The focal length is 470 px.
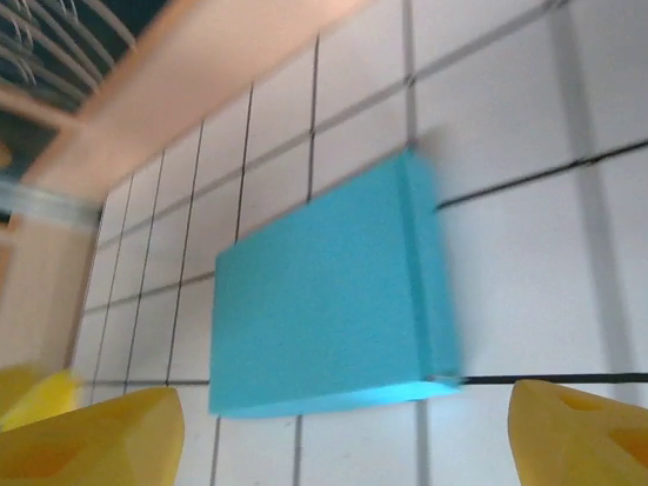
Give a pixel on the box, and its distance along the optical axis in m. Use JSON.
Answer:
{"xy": [322, 305], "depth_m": 0.288}

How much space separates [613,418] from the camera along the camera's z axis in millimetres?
71

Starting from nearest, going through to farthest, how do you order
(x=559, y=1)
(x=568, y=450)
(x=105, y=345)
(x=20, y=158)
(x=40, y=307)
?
(x=568, y=450)
(x=559, y=1)
(x=105, y=345)
(x=20, y=158)
(x=40, y=307)

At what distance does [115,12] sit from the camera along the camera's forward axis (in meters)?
0.405

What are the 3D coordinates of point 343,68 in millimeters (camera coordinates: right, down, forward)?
(17, -144, 381)

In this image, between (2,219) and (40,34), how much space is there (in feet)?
1.406

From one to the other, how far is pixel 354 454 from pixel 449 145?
19.6 cm

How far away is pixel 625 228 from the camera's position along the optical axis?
0.661 ft

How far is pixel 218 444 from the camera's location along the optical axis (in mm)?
377

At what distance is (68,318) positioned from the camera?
30.66 inches

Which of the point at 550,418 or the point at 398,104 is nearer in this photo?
the point at 550,418

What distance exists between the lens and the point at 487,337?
236 millimetres

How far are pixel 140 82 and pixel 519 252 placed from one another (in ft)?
1.418

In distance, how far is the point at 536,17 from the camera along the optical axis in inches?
10.28

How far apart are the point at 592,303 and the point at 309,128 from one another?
26.3cm

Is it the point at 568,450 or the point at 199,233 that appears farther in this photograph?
the point at 199,233

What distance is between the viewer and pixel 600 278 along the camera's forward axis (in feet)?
0.670

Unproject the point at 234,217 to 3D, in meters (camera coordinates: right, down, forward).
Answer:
(-0.086, -0.025, 0.450)
